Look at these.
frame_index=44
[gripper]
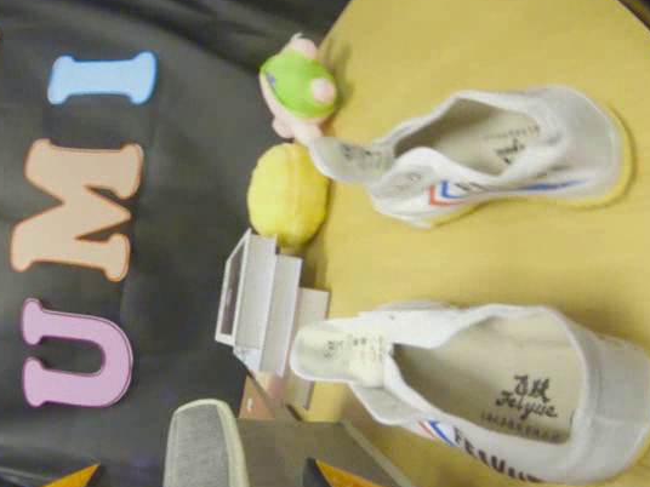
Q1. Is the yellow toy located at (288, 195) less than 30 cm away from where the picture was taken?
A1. no

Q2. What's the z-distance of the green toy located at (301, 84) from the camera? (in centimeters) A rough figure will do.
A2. Depth: 57 cm.

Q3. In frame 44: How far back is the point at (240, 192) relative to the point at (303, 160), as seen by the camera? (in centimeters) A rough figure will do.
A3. Around 37 cm, I think.

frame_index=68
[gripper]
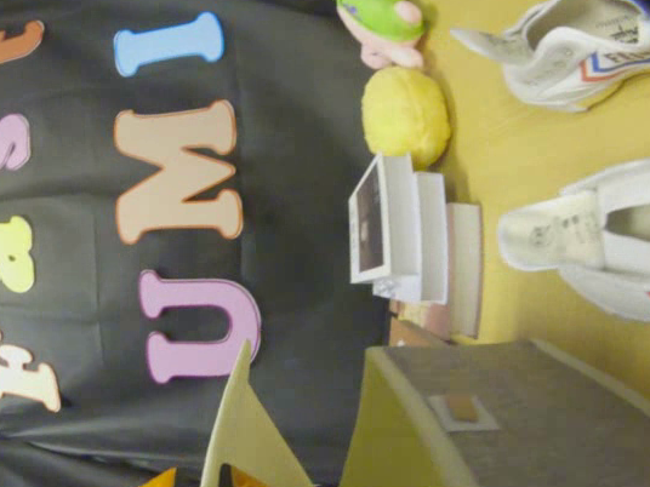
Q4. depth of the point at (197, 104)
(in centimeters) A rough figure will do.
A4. 90 cm.

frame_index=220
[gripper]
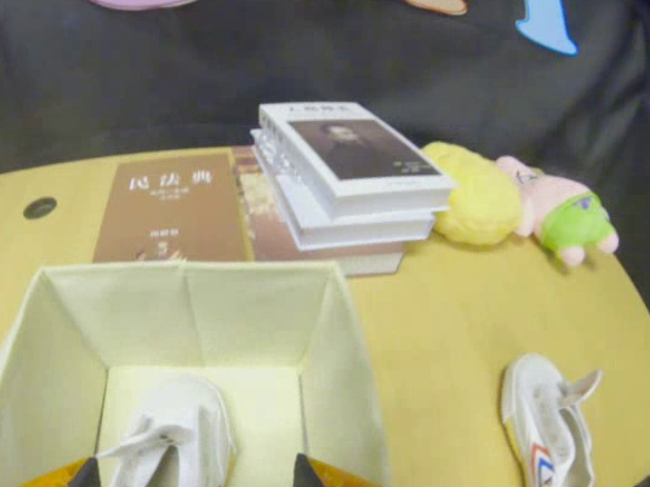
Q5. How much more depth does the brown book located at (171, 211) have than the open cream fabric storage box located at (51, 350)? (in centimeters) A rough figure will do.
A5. Around 26 cm, I think.

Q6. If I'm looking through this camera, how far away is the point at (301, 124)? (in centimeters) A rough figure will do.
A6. Approximately 55 cm.

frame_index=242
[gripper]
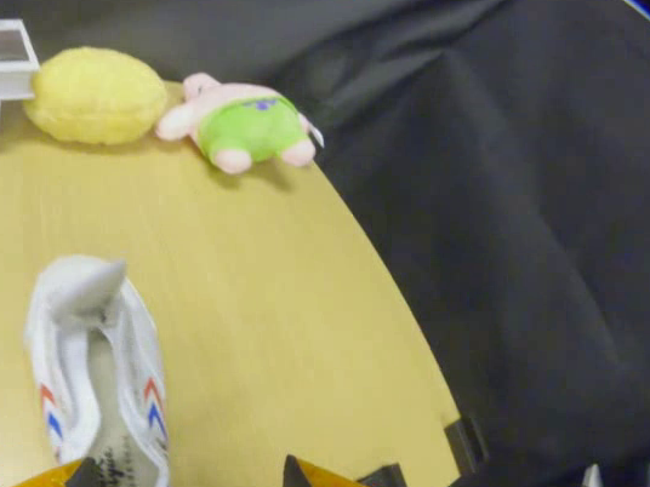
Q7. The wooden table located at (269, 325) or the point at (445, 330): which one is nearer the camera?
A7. The wooden table located at (269, 325), by the look of it.

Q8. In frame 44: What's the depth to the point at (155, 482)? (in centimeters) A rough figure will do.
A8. The point at (155, 482) sits about 85 cm away.

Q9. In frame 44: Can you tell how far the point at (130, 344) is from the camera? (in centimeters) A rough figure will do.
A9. I'd estimate 87 cm.

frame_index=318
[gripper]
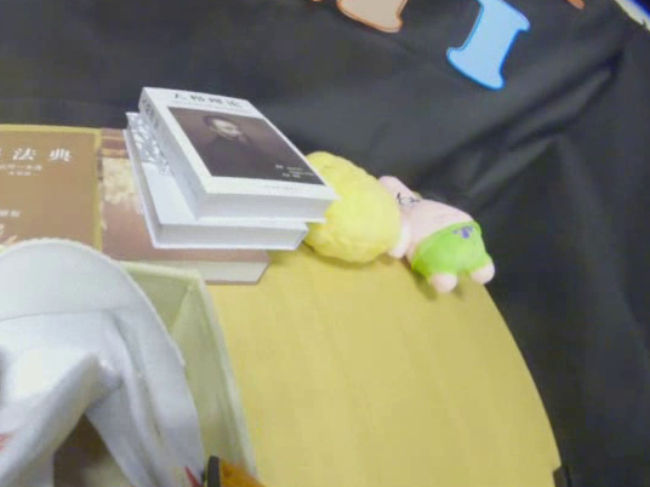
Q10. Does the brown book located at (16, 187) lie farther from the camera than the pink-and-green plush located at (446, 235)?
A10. no

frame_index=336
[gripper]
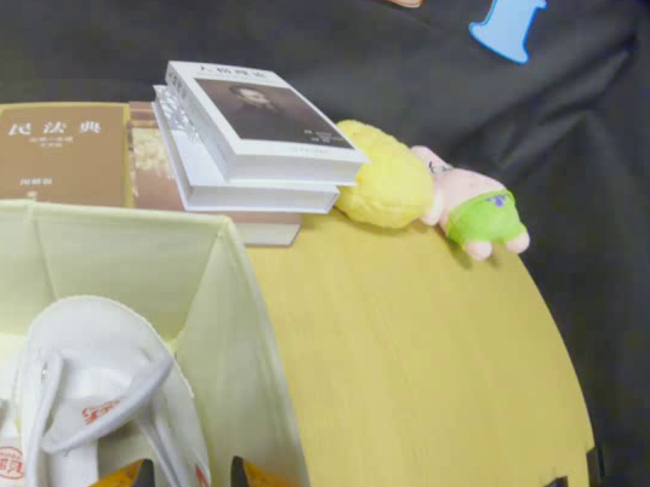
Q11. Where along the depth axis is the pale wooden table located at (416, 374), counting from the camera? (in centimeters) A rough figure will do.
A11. Roughly 41 cm.

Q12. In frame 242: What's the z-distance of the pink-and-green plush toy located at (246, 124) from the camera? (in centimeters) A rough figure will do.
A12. The pink-and-green plush toy located at (246, 124) sits about 47 cm away.

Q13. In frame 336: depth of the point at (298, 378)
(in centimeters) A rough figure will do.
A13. It's 34 cm away.

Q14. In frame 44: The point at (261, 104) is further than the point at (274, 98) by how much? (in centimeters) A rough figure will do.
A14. 35 cm more distance.

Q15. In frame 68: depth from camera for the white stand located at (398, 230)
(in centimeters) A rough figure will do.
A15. About 50 cm from the camera.

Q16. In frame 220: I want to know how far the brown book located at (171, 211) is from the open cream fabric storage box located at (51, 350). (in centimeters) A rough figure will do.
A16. It comes to 29 cm.

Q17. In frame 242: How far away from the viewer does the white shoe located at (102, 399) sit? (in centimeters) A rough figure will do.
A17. The white shoe located at (102, 399) sits about 17 cm away.

